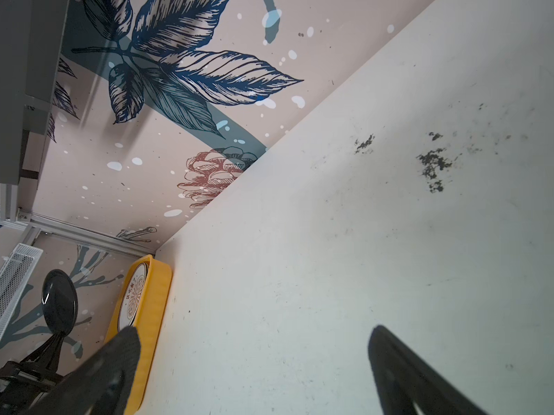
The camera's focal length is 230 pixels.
[request] Compute the depth of the point at <28, 260> in camera coordinates. [m]
[reply] 0.529 m
[request] Say how far the point at <74, 253> is from the point at <28, 260>. [m]
[reply] 0.161 m
[request] Estimate how far from the lens the point at <198, 319> is. [m]
[reply] 0.461 m
[request] Which object lies further away from the lens, the point at <74, 253> or the point at <342, 230>?
[reply] the point at <74, 253>
[request] For this image, determine the depth of the point at <68, 135>. [m]
[reply] 0.455 m
[request] Which lies at a shorter distance from the camera: the point at <309, 160> or the point at <450, 341>?
[reply] the point at <450, 341>
